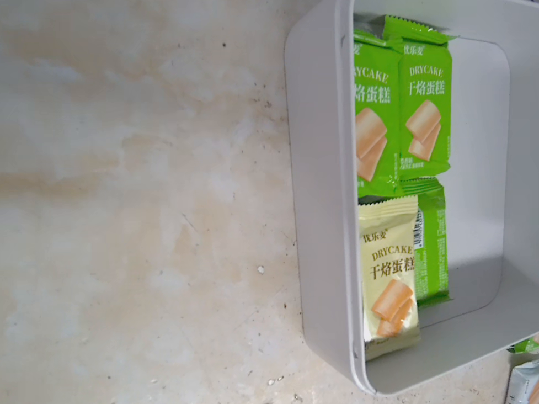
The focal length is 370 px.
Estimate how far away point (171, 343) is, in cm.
18.6
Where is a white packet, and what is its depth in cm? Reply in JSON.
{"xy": [529, 377], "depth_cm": 33.3}
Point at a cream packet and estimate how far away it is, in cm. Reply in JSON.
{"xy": [386, 218], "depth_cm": 20.0}
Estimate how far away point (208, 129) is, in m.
0.18
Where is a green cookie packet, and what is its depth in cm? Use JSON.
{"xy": [427, 57], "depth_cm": 20.8}
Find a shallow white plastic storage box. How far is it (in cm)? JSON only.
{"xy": [522, 43], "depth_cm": 23.8}
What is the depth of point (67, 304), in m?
0.16
